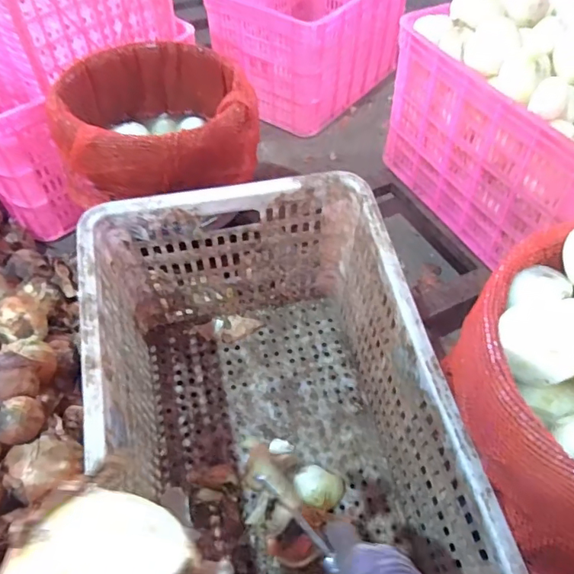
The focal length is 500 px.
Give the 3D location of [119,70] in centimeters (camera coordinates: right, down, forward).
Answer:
(-29.4, -37.6, 94.7)

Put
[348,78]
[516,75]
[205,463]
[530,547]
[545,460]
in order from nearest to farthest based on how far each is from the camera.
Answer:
[545,460], [530,547], [205,463], [516,75], [348,78]

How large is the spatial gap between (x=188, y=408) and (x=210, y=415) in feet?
0.113

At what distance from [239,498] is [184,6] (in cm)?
191.4

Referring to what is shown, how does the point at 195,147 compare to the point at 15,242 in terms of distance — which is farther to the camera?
the point at 15,242

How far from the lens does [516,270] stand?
0.457 m

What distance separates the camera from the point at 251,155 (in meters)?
0.919

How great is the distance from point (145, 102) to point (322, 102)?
1.692 ft

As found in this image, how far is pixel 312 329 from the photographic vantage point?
2.736 ft

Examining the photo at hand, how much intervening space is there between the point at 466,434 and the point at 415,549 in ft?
0.923

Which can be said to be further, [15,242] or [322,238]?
[15,242]

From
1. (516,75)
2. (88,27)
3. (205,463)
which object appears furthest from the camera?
(88,27)

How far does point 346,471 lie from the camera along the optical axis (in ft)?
2.294

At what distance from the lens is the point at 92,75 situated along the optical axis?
3.040 feet

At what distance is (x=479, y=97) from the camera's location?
83.9cm

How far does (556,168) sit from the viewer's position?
0.745m

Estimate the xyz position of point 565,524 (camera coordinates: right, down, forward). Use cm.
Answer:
(20.9, 17.7, 34.9)

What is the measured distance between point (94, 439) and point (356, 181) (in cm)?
43.2

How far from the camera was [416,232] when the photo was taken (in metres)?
1.167

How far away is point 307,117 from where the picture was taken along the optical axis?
140.6cm

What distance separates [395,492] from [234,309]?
38.6 cm

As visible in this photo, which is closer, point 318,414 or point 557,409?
point 557,409

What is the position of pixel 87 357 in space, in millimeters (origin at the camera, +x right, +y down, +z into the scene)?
(-201, 73, 507)
